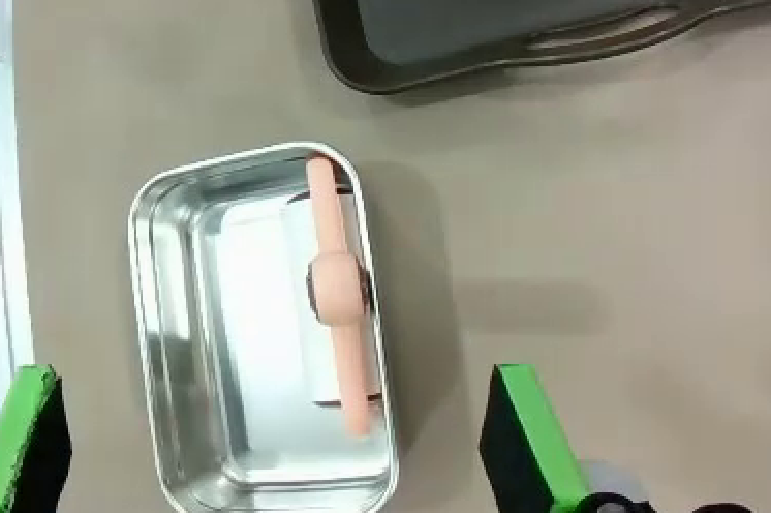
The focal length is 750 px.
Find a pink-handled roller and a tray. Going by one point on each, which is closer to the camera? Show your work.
Pink-handled roller: at (335, 269), depth ≈ 33.0 cm
Tray: at (414, 15), depth ≈ 36.3 cm
Compare the depths: 33.0 < 36.3
Closer to the camera: pink-handled roller
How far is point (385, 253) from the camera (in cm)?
36.9
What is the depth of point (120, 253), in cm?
41.1
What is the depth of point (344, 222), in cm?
34.4
